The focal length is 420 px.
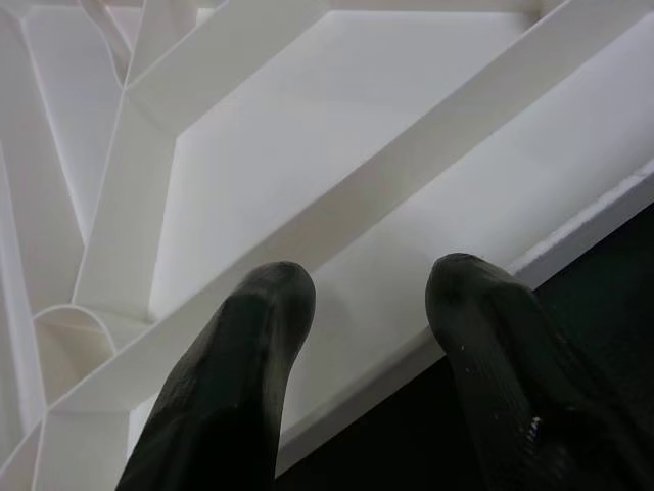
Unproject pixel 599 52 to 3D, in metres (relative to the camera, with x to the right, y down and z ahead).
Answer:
(0.084, -0.060, 0.129)

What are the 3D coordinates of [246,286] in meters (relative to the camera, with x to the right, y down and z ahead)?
(-0.016, 0.008, 0.080)

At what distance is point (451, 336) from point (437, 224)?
0.052 metres

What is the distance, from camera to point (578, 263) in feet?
0.334

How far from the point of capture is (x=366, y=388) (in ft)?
0.331

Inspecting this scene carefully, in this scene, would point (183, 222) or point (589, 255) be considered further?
point (183, 222)

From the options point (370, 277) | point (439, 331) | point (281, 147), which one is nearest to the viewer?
point (439, 331)

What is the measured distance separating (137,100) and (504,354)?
0.195m

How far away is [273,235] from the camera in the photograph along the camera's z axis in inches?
4.82

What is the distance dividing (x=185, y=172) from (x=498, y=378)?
0.575ft

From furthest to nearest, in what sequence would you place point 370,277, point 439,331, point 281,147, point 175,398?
point 281,147
point 370,277
point 439,331
point 175,398

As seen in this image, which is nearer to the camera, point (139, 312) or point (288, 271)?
point (288, 271)

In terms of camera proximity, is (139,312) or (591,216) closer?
(591,216)

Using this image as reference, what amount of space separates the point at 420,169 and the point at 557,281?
52 millimetres

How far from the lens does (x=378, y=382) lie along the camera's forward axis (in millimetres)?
100

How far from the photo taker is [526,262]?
9.5 cm

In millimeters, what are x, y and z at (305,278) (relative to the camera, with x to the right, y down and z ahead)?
(-6, 8, 99)

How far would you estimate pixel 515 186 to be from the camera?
0.411 ft

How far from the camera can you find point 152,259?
177 millimetres

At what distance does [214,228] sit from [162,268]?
0.089 feet

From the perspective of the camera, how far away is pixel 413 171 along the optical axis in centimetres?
13.1

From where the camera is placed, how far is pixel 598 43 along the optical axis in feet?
0.411
